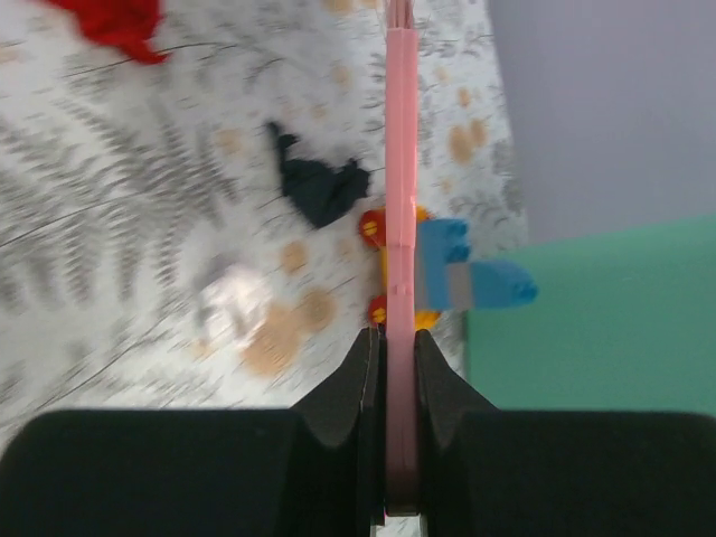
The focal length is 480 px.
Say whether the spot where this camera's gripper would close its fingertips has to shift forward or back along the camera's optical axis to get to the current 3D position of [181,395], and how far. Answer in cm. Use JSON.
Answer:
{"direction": "forward", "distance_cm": 11.7}

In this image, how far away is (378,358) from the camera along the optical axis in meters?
0.112

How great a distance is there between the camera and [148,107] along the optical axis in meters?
0.267

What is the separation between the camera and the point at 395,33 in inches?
6.08

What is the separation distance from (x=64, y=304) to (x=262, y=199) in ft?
0.404

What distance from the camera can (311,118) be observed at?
1.127 feet

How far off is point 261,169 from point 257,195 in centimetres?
1.7

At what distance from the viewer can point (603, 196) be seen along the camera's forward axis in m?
0.555

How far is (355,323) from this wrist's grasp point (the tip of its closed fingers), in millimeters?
208

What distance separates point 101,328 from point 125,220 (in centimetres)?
5.4

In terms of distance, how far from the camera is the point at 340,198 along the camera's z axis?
341mm

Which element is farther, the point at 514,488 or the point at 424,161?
the point at 424,161

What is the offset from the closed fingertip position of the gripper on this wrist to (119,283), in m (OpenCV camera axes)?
(-0.130, -0.013, 0.101)

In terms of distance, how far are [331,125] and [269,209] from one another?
0.088 meters

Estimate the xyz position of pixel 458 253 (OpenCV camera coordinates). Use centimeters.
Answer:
(7.1, -1.1, 33.3)

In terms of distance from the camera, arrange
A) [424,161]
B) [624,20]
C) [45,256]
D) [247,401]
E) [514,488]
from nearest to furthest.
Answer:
1. [514,488]
2. [45,256]
3. [247,401]
4. [424,161]
5. [624,20]

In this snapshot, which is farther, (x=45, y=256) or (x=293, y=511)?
(x=45, y=256)

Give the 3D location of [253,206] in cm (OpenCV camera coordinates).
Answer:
(-6.4, -3.8, 30.5)

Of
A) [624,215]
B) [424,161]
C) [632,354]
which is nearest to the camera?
[632,354]

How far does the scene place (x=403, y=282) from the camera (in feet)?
0.499

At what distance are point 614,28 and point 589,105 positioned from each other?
83mm

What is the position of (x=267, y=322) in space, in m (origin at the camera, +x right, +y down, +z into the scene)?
(-0.055, 0.034, 0.305)

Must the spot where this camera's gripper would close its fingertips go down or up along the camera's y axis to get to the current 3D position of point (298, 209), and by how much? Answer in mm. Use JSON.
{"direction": "up", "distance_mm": 59}

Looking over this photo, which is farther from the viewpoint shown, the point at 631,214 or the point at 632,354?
the point at 631,214

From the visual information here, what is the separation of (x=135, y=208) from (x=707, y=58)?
53.6cm

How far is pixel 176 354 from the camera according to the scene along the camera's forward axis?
0.871 ft

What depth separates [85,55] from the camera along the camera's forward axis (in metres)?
0.249
